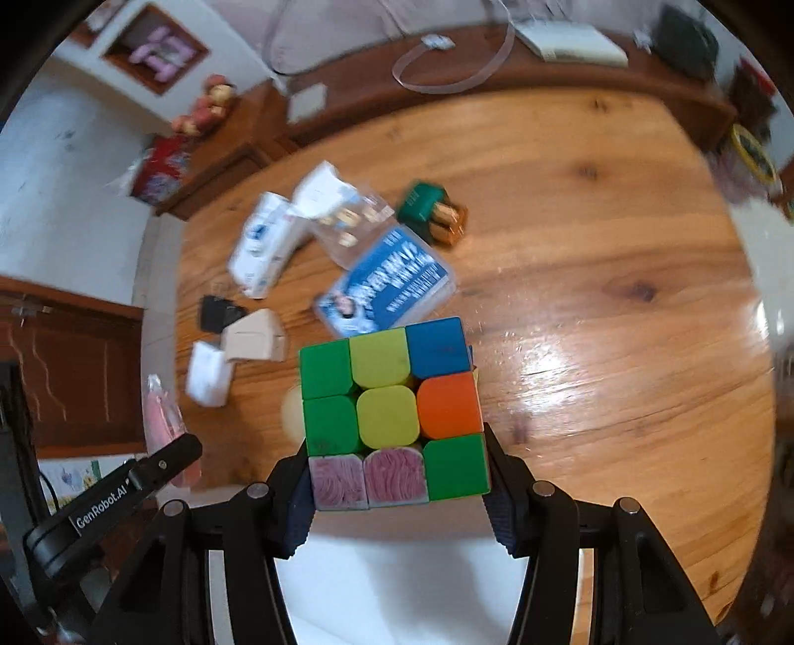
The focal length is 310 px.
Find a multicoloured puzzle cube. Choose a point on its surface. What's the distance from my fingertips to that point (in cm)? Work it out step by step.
Where the fingertips would meet: pixel (404, 435), depth ≈ 12.9 cm
Multicoloured puzzle cube: pixel (392, 417), depth ≈ 9.1 cm
Forward = object depth - fingertip depth = 9.1 - 12.9 = -3.8 cm
Right of the fingertips ≈ -0.4 cm
Down from the fingertips ≈ -1.6 cm
Total distance = √(forward² + right² + down²) = √((-3.8)² + (-0.4)² + (-1.6)²) = 4.1 cm
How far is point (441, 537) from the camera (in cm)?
20.2
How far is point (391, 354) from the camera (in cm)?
9.6
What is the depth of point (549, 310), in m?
0.200
